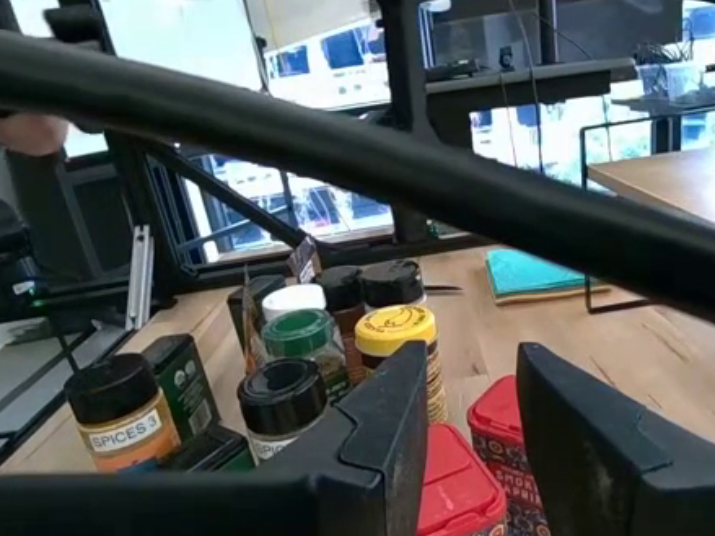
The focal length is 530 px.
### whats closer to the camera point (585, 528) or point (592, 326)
point (585, 528)

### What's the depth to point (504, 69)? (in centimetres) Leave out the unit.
112.8

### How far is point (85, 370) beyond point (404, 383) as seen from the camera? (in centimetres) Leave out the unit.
25.3

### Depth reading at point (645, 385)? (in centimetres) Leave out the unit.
37.5

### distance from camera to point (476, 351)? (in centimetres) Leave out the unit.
47.4

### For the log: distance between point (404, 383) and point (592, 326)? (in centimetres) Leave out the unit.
44.3

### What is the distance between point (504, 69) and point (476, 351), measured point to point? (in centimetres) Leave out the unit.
85.8

